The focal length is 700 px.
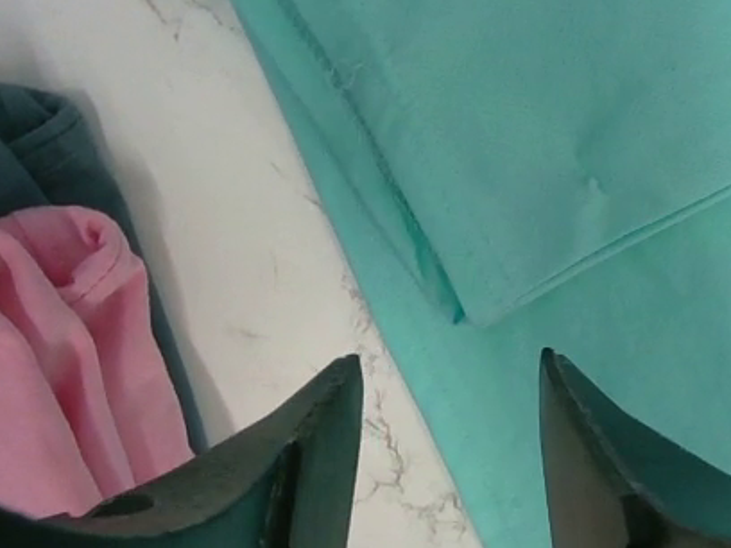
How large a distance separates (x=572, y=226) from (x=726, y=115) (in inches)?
2.09

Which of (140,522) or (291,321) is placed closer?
(140,522)

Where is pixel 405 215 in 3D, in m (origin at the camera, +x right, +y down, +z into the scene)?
(0.012, -0.017, 0.208)

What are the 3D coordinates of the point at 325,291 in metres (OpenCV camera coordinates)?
(-0.012, 0.005, 0.222)

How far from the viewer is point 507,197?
203 millimetres

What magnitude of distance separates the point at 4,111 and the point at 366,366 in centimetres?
12.4

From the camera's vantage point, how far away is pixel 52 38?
203 millimetres

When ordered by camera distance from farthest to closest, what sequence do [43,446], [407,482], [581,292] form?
[407,482], [581,292], [43,446]

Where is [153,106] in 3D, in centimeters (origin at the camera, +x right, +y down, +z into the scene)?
(-5.9, -4.7, 20.7)

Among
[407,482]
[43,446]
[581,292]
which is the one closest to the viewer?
[43,446]

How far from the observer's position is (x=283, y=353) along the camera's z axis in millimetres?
231

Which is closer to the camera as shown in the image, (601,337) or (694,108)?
(694,108)

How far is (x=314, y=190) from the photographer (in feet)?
0.692

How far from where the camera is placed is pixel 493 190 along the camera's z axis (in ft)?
0.664

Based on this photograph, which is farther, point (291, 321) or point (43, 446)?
point (291, 321)

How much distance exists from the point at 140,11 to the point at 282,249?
7.5 cm

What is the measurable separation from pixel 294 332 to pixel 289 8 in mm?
97

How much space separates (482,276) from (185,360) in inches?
3.96

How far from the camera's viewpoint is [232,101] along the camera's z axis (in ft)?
0.667

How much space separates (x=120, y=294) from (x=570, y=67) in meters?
0.139

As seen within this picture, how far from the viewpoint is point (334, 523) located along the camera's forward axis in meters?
0.118

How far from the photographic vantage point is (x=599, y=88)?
189 mm

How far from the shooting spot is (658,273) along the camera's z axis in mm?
206
